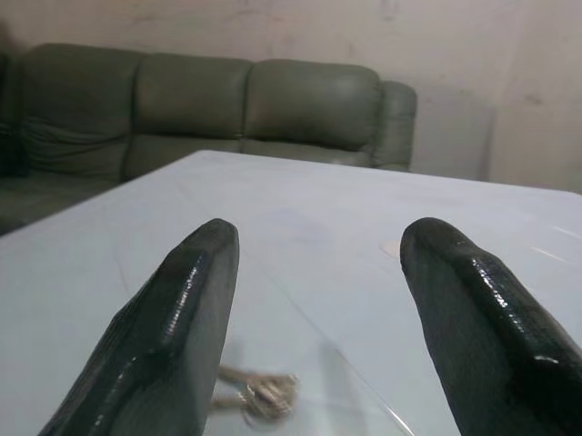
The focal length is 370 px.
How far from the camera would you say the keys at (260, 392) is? about 19.2 centimeters
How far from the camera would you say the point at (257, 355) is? about 21.7 centimeters
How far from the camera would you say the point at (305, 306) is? about 27.3 centimeters
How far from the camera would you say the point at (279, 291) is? about 29.1 centimeters
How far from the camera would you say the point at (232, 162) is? about 75.8 centimeters
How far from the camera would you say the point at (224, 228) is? about 9.5 centimeters
